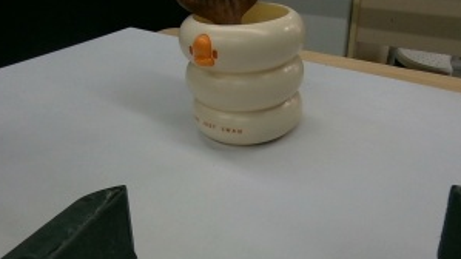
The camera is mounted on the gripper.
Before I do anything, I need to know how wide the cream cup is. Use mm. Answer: 95 millimetres
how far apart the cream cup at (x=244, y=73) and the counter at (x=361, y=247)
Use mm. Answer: 151 millimetres
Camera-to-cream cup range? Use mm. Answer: 254 millimetres
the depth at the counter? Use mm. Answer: 204 millimetres
